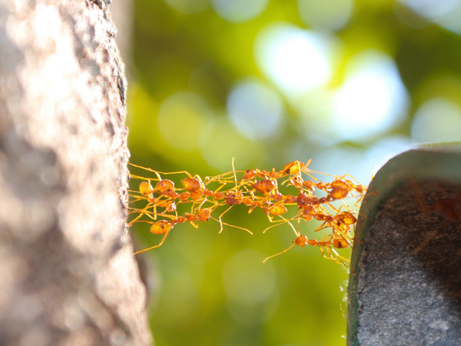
Q1. Give me the longest visible dimension of the ant chain.
A1. about 33 mm

Q2. What's the distance from my viewpoint to the ant chain?
A2. about 58 mm

